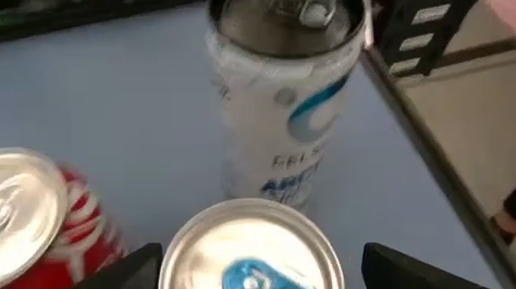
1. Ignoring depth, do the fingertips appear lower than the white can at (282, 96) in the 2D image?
Yes.
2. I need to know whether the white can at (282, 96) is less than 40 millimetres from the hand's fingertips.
no
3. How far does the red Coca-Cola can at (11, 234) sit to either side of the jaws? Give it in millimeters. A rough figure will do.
From here, 84 millimetres to the left.
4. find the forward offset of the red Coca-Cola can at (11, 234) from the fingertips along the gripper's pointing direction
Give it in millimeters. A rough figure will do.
9 millimetres forward.
